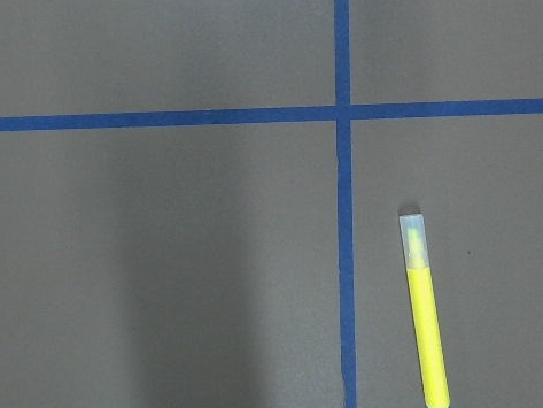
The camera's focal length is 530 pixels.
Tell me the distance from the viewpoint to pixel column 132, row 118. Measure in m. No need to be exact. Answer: 0.37
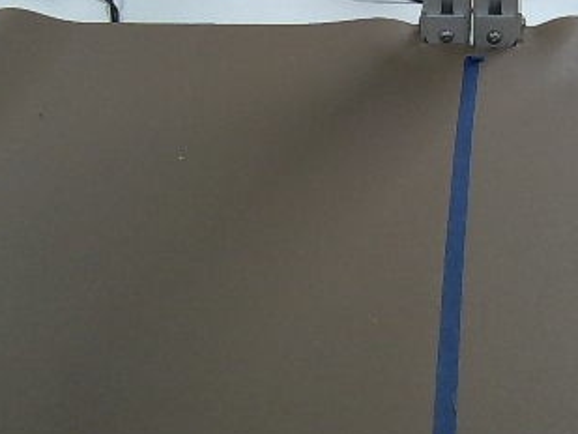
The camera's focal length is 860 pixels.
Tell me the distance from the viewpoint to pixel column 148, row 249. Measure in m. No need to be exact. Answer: 0.48
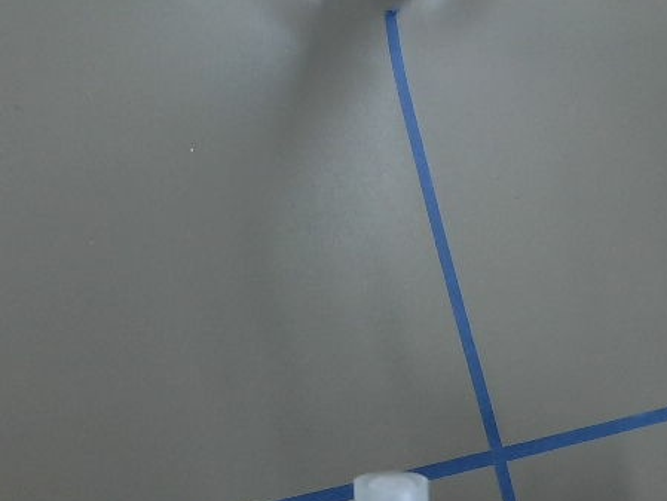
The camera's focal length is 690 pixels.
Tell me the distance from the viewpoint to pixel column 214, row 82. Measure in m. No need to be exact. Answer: 0.51
